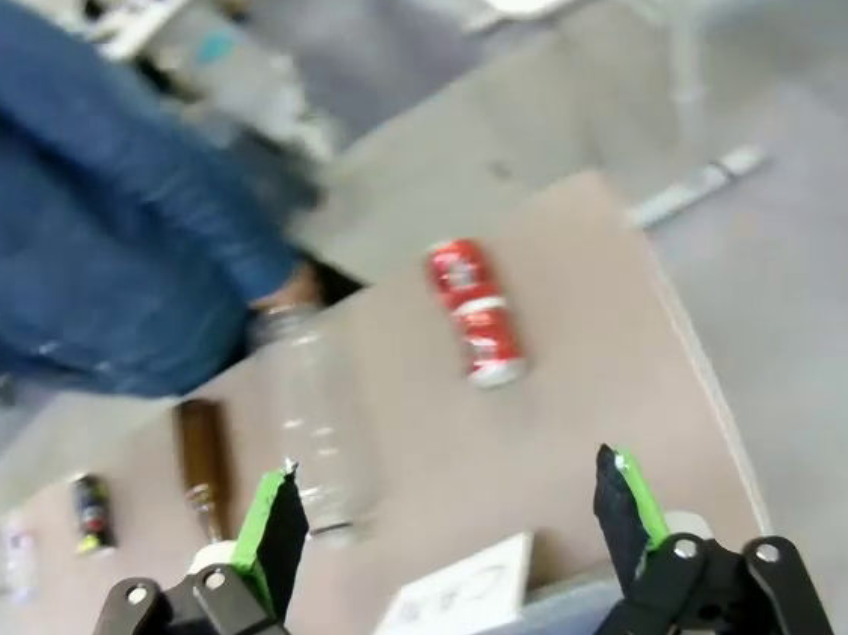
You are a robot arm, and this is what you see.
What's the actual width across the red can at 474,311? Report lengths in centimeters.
For the red can at 474,311, the width is 4.1 cm.

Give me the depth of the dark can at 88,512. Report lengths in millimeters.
The dark can at 88,512 has a depth from the camera of 646 mm.

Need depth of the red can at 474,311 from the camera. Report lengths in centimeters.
The red can at 474,311 appears at a camera distance of 46.0 cm.

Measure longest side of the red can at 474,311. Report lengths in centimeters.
The length of the red can at 474,311 is about 7.3 cm.

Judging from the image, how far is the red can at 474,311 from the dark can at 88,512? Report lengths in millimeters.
The dark can at 88,512 lies at a distance from the red can at 474,311 of about 603 mm.

